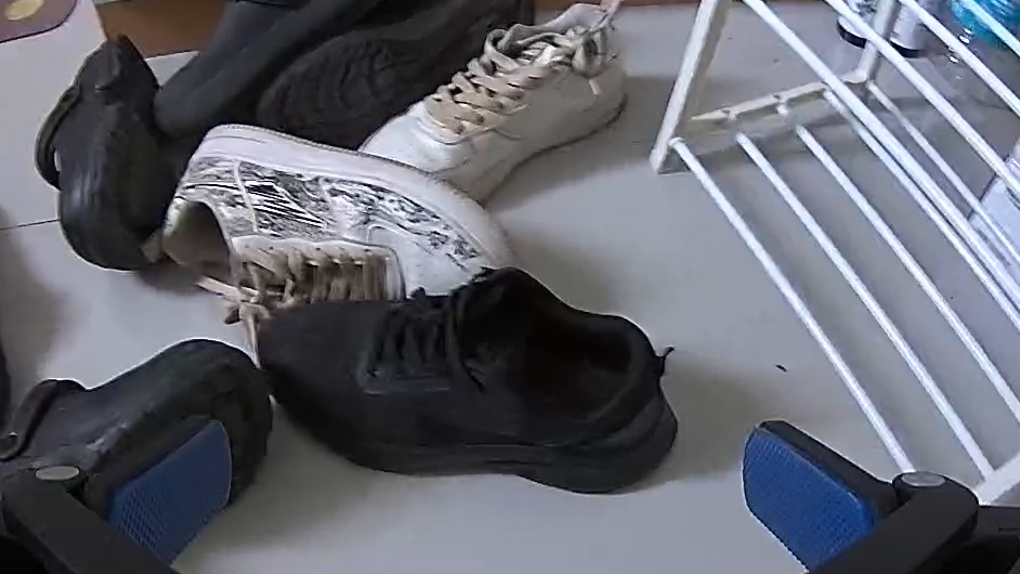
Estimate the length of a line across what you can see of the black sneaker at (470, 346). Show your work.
Actual size ≈ 12.8 cm
Opposite edges: (458, 472), (478, 278)
Apparent size = sqrt((478 - 458)^2 + (472 - 278)^2) = 195 px
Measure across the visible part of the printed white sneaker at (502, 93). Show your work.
Actual size ≈ 9.4 cm
Opposite edges: (479, 55), (539, 152)
Apparent size = sqrt((539 - 479)^2 + (152 - 55)^2) = 114 px
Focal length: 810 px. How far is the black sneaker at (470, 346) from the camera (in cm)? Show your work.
Depth = focal length * actual size / apparent size = 810 * 12.8 / 195 = 53.2 cm
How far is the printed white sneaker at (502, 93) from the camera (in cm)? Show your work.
Depth = focal length * actual size / apparent size = 810 * 9.4 / 114 = 66.8 cm
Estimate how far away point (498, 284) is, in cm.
50.4
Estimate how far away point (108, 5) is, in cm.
72.1
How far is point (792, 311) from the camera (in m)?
0.610
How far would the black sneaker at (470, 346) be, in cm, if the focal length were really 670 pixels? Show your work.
Depth = focal length * actual size / apparent size = 670 * 12.8 / 195 = 44.0 cm
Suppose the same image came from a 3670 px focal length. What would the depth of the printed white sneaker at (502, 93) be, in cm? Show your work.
Depth = focal length * actual size / apparent size = 3670 * 9.4 / 114 = 302.6 cm
